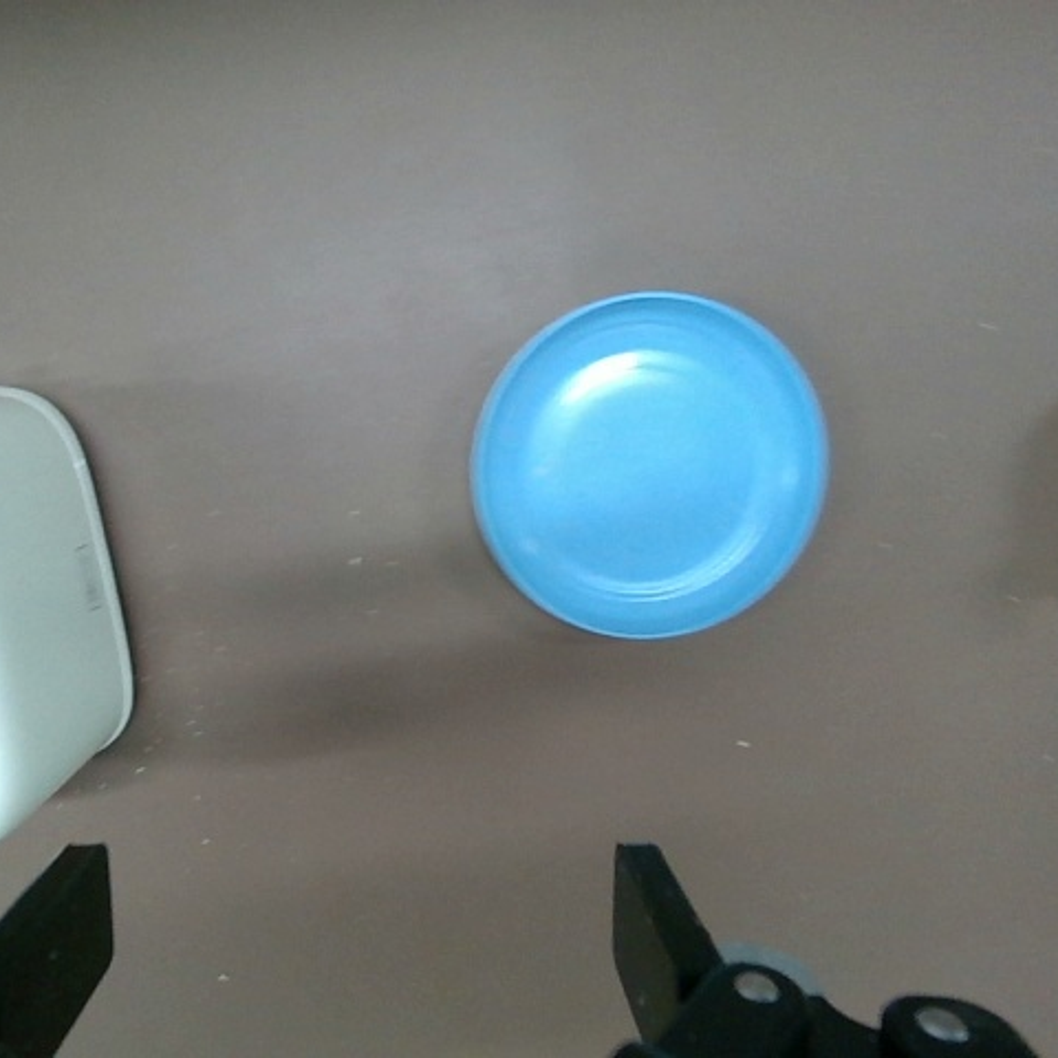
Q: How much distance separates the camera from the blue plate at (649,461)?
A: around 500 mm
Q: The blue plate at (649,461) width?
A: around 201 mm
